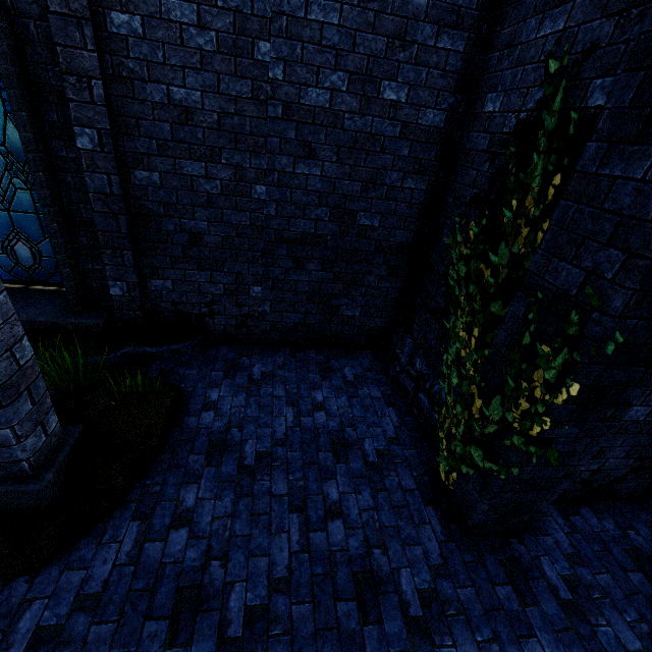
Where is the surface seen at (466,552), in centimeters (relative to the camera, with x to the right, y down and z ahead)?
(140, 227, 326)

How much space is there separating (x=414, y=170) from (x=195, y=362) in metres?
4.34

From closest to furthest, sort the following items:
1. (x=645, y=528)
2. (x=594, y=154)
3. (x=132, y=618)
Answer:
(x=594, y=154)
(x=132, y=618)
(x=645, y=528)

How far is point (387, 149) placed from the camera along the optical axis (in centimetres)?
436

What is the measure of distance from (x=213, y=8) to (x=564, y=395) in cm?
493

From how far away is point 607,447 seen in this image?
336 centimetres

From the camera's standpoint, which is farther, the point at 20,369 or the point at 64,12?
the point at 64,12

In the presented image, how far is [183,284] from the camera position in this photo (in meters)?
5.00

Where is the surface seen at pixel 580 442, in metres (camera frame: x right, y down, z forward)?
(2.12, 0.97, 2.72)

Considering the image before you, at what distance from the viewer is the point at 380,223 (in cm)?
488

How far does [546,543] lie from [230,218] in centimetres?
541

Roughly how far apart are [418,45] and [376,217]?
1989mm

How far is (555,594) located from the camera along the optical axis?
10.0 feet

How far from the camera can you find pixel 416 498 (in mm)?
3686

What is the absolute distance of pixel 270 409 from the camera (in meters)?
4.54

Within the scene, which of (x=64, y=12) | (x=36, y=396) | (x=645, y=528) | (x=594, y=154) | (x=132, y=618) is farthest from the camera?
(x=645, y=528)

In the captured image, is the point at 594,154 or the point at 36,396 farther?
the point at 36,396

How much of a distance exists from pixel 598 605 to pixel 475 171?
460cm

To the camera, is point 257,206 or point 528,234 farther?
point 257,206

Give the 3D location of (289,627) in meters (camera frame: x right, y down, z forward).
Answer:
(-0.29, 2.40, 2.60)

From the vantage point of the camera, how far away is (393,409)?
4.87m

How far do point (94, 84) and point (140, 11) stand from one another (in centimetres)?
89

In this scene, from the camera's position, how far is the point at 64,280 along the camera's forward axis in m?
4.47
